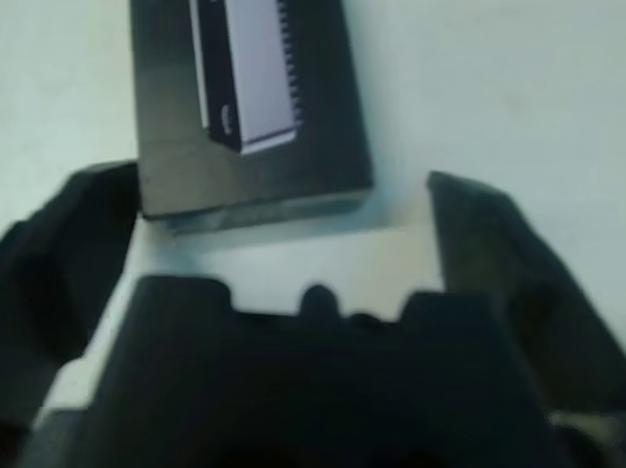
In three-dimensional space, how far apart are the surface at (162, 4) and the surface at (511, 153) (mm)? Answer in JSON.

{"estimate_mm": 115}

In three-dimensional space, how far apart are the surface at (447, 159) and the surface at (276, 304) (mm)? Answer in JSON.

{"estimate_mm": 68}

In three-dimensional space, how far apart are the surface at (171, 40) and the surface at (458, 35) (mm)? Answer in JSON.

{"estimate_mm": 91}

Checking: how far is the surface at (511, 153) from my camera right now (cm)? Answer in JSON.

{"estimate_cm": 12.7}

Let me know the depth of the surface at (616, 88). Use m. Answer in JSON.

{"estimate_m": 0.129}

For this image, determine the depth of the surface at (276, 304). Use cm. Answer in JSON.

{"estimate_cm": 12.1}

